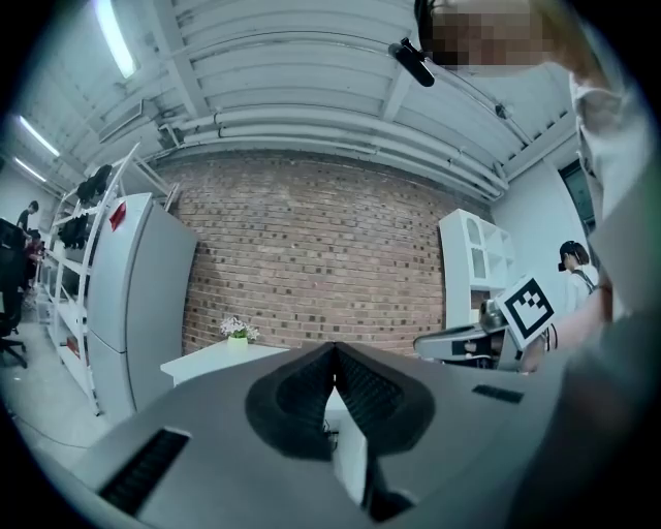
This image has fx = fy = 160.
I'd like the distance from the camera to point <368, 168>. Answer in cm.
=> Depth: 143.5 cm.
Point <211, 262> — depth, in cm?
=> That's 107.3 cm.
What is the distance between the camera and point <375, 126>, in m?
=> 1.049 m, roughly.
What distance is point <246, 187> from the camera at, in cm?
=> Roughly 124.8 cm.
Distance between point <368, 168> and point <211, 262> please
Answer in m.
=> Estimated: 1.701 m.
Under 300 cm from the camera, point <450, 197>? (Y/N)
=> Y
